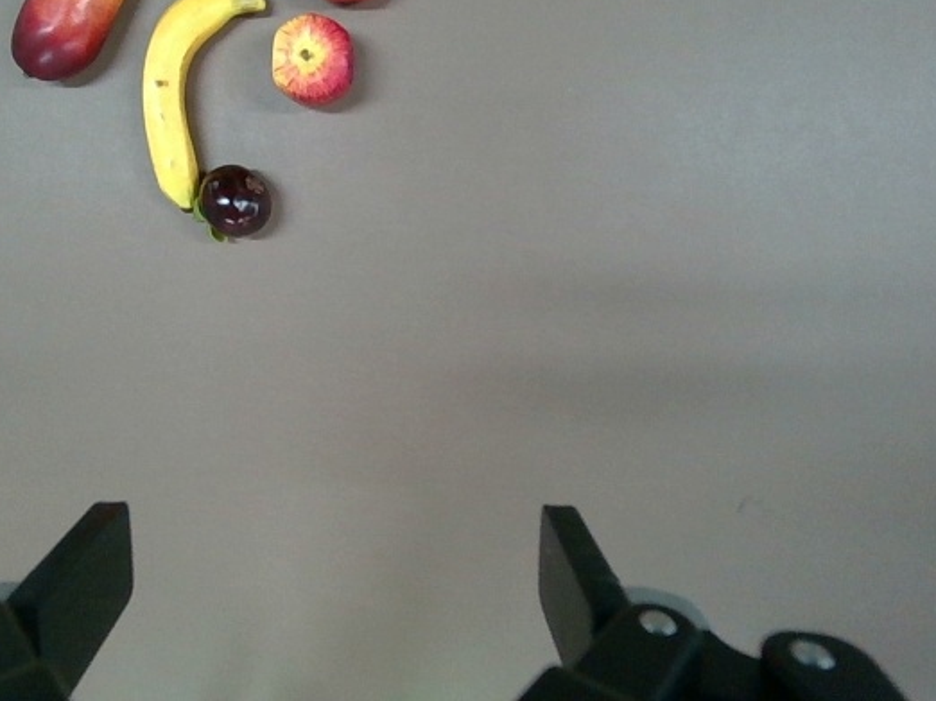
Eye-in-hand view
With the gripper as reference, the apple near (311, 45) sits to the left.
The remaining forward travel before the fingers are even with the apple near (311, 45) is 391 millimeters.
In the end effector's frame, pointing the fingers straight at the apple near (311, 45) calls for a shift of 43 millimeters to the left and 208 millimeters up.
